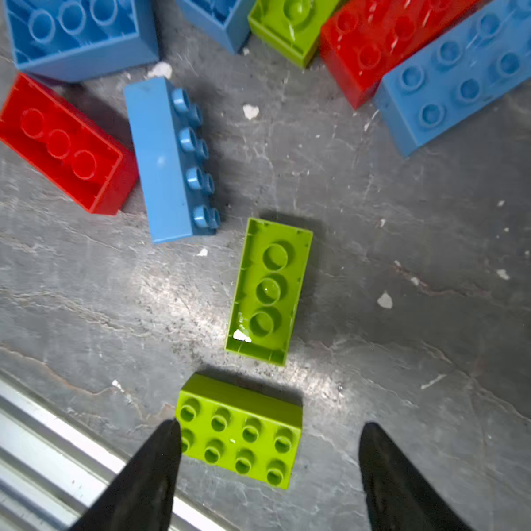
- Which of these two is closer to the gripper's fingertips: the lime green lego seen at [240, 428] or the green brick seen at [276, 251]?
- the lime green lego
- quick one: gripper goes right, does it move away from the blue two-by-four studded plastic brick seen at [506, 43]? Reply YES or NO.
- NO
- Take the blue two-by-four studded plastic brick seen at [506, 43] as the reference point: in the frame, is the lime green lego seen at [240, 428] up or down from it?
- down
